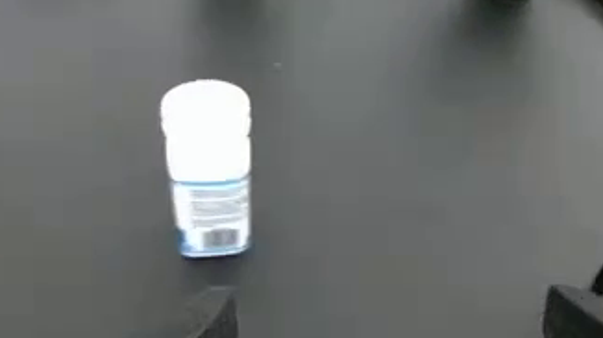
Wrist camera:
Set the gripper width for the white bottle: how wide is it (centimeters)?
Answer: ~3.9 centimeters.
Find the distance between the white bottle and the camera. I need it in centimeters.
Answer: ~27.9 centimeters.
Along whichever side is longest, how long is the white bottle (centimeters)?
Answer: ~9.1 centimeters.
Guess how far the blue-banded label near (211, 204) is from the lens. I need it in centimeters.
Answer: ~29.5 centimeters.
